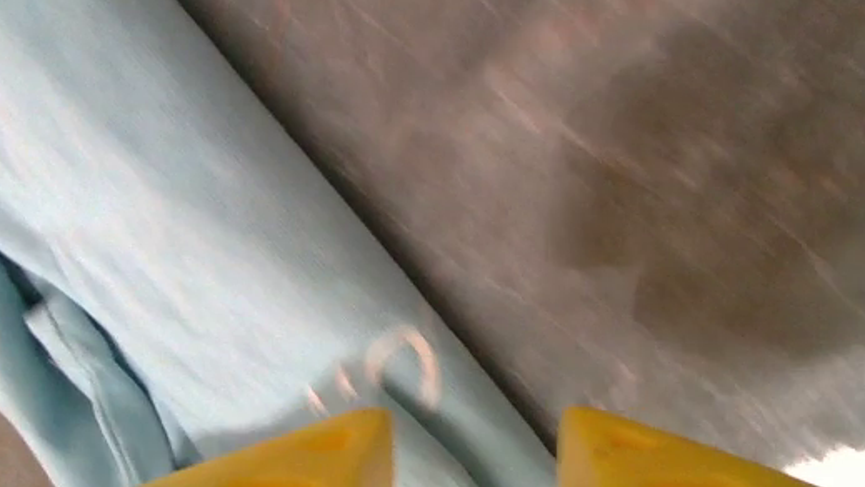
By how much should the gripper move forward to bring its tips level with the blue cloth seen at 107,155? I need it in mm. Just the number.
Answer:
43
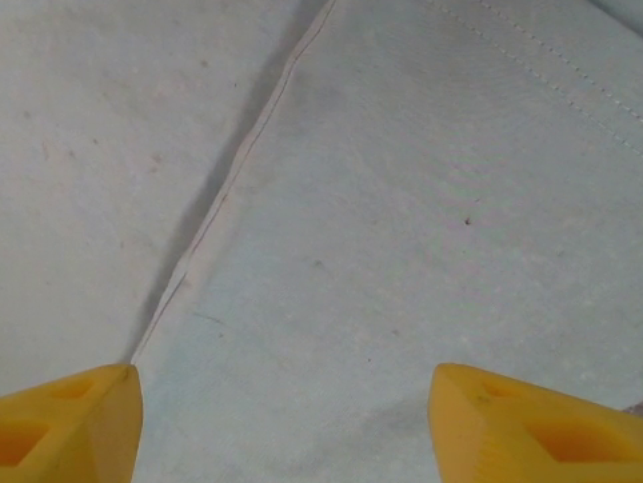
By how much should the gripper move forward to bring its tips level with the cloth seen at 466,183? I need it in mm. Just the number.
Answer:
71
